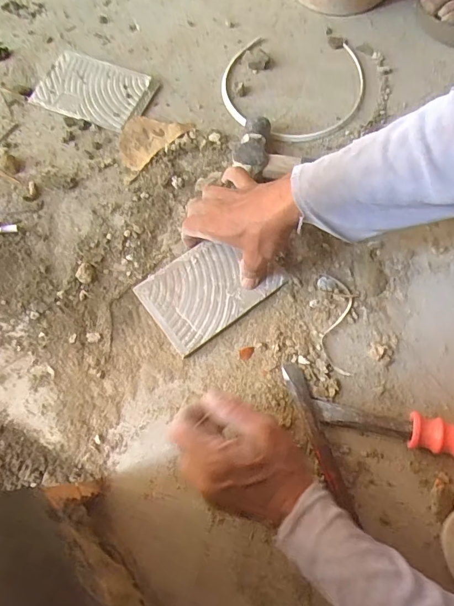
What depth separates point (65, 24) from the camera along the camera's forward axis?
60.9 cm

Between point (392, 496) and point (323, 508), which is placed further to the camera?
point (392, 496)

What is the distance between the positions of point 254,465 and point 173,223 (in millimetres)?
300

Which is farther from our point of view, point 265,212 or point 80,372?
point 80,372

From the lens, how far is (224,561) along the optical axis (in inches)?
15.47

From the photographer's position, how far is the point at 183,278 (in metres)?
0.479

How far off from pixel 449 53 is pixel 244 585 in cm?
71.3

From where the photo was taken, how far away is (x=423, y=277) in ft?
1.609

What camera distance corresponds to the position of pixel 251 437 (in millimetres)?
341

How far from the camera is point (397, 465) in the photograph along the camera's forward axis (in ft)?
1.380

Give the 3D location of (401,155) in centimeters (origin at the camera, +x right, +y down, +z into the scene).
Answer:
(12.7, -10.7, 31.2)

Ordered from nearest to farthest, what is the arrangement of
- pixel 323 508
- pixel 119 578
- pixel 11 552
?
pixel 11 552, pixel 323 508, pixel 119 578

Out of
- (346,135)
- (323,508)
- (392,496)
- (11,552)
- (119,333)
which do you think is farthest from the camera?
(346,135)

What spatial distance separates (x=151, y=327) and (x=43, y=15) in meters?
0.494

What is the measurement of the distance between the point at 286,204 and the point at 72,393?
0.941ft

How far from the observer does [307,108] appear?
0.567m

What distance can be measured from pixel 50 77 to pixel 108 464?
0.494 m

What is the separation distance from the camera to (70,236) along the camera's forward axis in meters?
0.506

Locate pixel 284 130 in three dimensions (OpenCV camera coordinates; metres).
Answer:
(0.075, -0.227, 0.564)

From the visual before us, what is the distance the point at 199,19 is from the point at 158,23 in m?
0.059

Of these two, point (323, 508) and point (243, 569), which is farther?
point (243, 569)

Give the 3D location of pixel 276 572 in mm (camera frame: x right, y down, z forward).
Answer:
(45, 245, 390)

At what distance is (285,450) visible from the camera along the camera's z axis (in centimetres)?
34.2
